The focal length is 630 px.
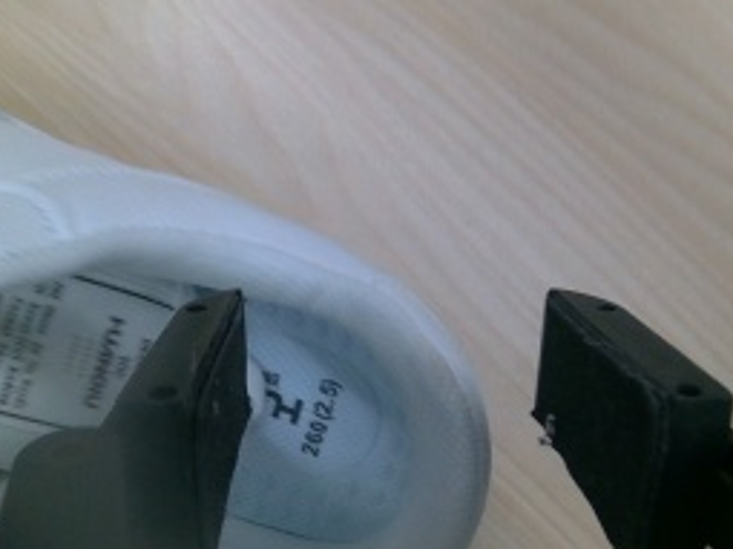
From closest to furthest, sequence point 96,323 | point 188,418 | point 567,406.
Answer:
1. point 188,418
2. point 567,406
3. point 96,323

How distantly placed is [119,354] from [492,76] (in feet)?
0.517

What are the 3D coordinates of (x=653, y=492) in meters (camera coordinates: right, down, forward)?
(0.034, 0.026, 0.074)

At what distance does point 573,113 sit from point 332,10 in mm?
92

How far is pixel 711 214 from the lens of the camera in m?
0.230

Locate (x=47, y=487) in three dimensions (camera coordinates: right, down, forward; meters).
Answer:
(-0.031, 0.021, 0.059)

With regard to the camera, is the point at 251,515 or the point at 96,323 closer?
the point at 96,323

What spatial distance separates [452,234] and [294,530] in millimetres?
112

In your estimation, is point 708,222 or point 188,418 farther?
point 708,222

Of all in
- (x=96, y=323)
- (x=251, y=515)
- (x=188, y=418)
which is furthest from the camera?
(x=251, y=515)

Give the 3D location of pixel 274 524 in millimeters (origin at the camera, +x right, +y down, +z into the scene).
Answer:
(-24, 66, 161)

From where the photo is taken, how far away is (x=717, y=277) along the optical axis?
9.02 inches

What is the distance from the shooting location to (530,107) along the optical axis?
224 mm

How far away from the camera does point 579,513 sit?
0.221 meters

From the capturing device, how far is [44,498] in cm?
5.7

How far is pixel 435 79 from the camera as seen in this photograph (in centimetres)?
22.2

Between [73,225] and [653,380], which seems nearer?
[653,380]

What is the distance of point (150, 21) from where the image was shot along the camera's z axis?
0.212 metres

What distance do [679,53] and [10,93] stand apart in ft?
0.767

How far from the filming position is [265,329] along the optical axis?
16.3 centimetres

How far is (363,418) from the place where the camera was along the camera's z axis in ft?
0.540

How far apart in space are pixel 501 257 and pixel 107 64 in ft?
0.493

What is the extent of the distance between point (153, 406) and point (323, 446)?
0.101 meters
